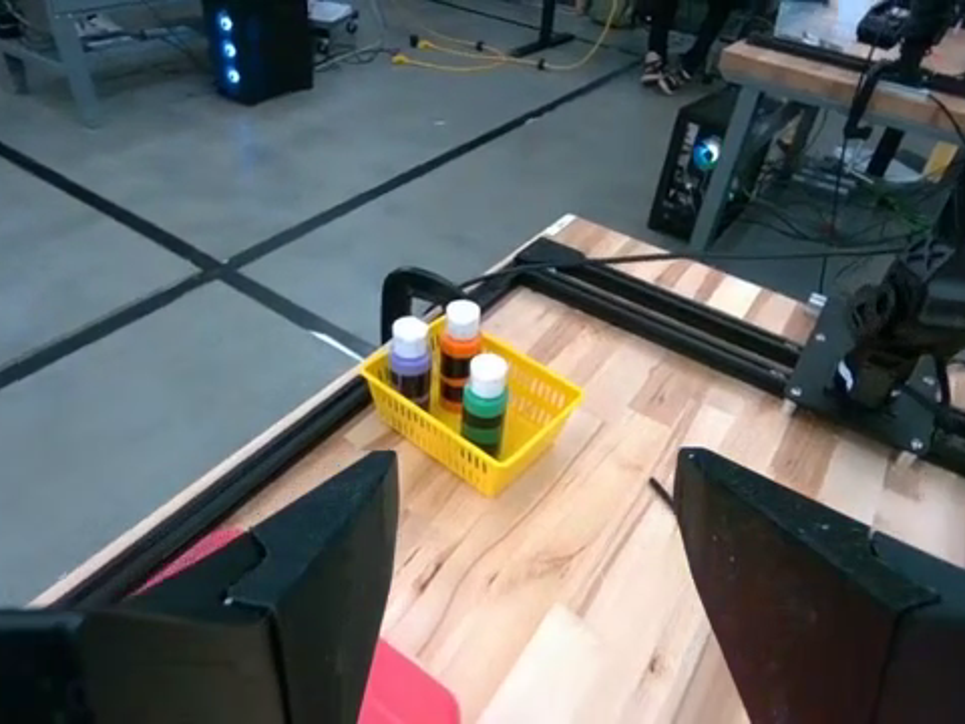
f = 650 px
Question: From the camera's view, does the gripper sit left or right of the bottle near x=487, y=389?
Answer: right

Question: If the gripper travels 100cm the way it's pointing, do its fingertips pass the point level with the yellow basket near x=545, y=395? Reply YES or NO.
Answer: YES

